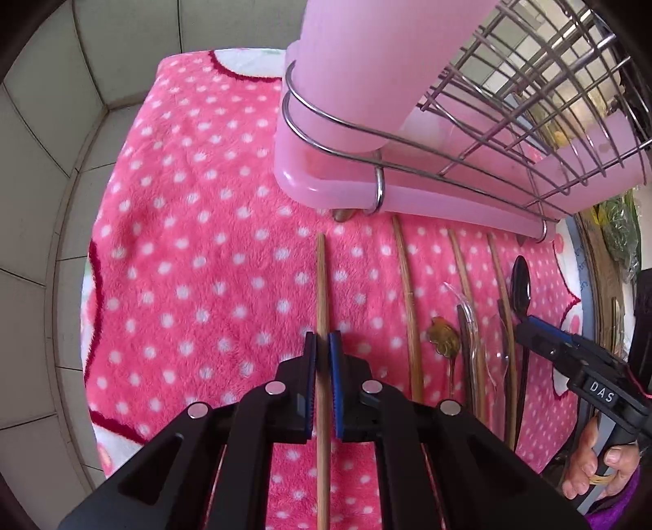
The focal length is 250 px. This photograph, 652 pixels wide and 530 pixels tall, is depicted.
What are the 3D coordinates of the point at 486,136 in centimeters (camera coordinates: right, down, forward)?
(7.4, -6.4, 8.4)

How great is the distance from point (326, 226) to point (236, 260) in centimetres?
5.5

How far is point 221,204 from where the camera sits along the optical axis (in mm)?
129

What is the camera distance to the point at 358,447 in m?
0.119

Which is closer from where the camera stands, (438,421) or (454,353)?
(438,421)

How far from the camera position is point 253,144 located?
14.1cm

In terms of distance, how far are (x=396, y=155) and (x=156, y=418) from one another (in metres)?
0.191

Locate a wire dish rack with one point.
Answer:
[509, 102]

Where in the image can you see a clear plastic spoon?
(469,314)

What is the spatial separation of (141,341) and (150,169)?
10.1cm

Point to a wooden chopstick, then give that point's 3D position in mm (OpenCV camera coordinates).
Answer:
[321, 285], at (-2, 5, 133)

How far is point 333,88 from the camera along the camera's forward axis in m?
0.075

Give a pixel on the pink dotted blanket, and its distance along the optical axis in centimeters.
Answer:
(196, 245), 12.2 centimeters

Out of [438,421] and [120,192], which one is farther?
[120,192]

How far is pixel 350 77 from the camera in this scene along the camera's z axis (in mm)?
68

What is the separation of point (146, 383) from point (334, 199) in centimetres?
13.5

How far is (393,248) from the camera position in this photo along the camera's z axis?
152 mm

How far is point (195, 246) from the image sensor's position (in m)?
0.122

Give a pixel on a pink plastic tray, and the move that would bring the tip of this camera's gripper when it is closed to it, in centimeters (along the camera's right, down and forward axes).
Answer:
(326, 179), offset (0.1, -8.1, -1.6)

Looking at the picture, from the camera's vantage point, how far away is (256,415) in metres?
0.067

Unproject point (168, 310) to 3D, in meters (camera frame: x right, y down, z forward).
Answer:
(-0.079, 0.017, 0.110)

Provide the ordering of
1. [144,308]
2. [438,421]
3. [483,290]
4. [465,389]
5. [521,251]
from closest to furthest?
1. [438,421]
2. [144,308]
3. [465,389]
4. [483,290]
5. [521,251]
